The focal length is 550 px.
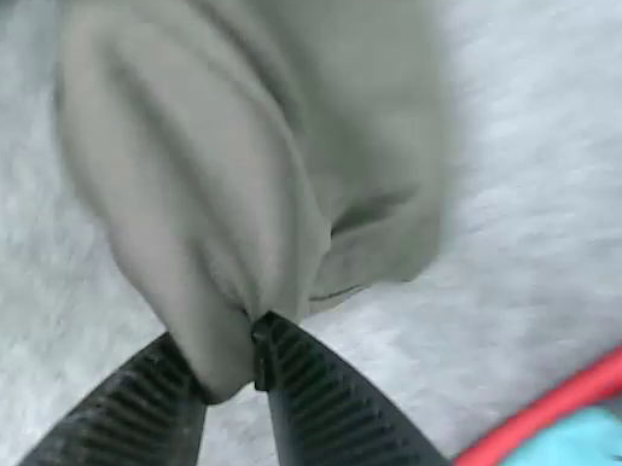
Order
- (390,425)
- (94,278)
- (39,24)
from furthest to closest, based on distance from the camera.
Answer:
(94,278) > (39,24) > (390,425)

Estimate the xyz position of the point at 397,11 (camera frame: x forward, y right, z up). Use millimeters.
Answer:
(200, 31, 79)

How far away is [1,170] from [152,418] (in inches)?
6.24

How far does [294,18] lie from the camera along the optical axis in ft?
0.629

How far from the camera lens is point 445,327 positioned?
24.6 cm

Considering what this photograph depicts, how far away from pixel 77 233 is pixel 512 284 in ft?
0.606

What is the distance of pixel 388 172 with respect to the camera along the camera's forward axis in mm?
209

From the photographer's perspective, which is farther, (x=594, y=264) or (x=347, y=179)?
(x=594, y=264)

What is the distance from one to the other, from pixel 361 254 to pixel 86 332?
0.411ft

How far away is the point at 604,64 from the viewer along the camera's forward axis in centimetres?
21.5

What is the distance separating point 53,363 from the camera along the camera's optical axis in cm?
23.9

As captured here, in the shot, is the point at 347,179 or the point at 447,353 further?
the point at 447,353

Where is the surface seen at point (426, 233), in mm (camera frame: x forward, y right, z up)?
(223, 46, 0)

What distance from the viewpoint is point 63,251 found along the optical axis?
0.223m

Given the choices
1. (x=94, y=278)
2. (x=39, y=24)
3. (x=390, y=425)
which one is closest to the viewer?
(x=390, y=425)

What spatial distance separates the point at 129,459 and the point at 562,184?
20.1 centimetres

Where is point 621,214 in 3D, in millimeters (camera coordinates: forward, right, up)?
(235, 127, 8)

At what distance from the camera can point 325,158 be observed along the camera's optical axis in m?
0.207

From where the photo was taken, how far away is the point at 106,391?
0.318ft

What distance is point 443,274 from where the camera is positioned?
0.237 metres

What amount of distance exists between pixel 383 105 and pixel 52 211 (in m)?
0.137

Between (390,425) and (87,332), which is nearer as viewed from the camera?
(390,425)

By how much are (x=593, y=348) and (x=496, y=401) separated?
4.9 centimetres
